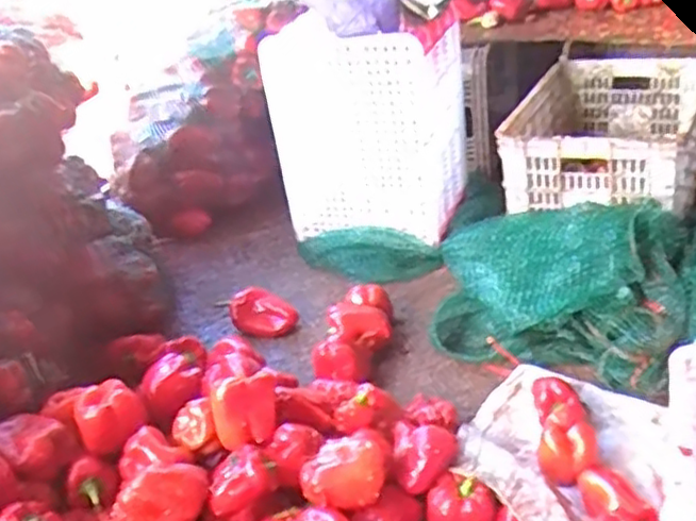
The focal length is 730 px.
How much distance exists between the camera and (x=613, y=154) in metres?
1.371

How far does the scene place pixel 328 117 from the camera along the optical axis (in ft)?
5.170

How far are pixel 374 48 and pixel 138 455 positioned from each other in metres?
0.876

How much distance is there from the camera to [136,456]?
102.9 centimetres

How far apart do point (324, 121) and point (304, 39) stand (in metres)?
0.185

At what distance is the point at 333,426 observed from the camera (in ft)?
3.557

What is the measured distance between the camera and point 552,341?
128.5 cm

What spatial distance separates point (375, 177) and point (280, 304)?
1.156ft

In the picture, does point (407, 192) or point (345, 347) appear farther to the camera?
point (407, 192)

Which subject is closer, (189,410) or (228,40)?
(189,410)

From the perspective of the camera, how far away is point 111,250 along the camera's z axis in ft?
4.775

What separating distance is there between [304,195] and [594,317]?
28.27 inches

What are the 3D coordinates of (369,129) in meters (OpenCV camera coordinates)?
(0.046, -0.278, 1.546)

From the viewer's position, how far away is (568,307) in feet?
4.029

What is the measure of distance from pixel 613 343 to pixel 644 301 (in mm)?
91

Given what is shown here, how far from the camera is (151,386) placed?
1.137 metres

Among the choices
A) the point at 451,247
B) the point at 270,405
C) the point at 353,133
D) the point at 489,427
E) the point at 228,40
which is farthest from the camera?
the point at 228,40

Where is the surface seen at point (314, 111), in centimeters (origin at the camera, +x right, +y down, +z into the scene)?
(-7.2, -32.3, 158.0)

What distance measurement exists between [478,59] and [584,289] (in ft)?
2.649

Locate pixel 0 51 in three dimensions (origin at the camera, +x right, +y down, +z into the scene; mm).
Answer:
(-646, -389, 1382)

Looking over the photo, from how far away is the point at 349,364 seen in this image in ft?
4.083

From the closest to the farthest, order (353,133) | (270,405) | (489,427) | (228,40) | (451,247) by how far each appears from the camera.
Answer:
(270,405) < (489,427) < (451,247) < (353,133) < (228,40)
